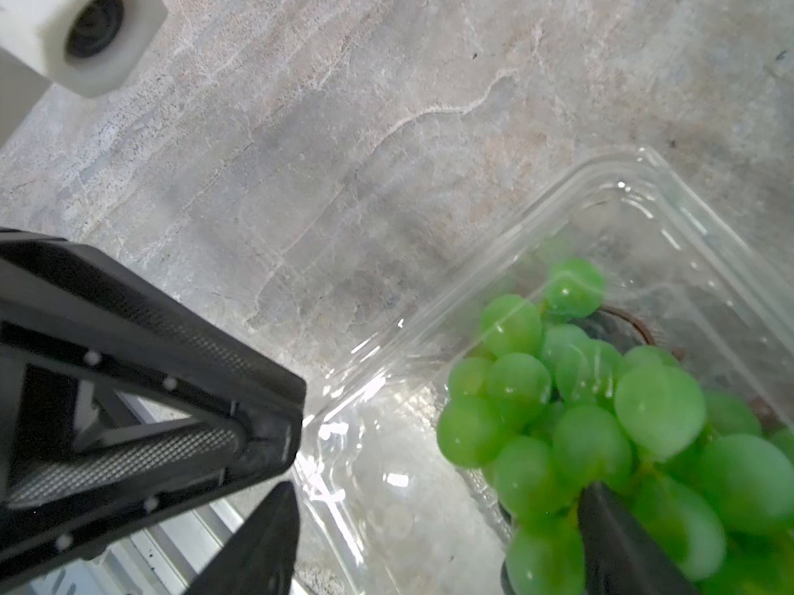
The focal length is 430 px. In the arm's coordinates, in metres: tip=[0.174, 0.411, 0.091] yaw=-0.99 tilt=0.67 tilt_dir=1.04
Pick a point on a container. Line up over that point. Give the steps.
Container: pixel (638, 157)
Spot straight below the gripper: (485, 474)
Gap right in the picture ≈ 0.045 m
Gap up in the picture ≈ 0.097 m
Picture right, in the arm's axes = (cos(yaw), sin(yaw)) = (cos(-0.99), sin(-0.99)) = (0.549, -0.836)
Picture up, in the arm's axes = (-sin(yaw), cos(yaw)) = (0.836, 0.549)
Move = gap right * picture right + gap up * picture up = 0.045 * (0.549, -0.836) + 0.097 * (0.836, 0.549) = (0.106, 0.016) m
Goal = tip + move = (0.174, 0.411) + (0.106, 0.016) = (0.280, 0.427) m
Distance to move = sqrt(0.106^2 + 0.016^2) = 0.107 m
Lined up already (within 0.02 m)? 0.107 >= 0.02, so no
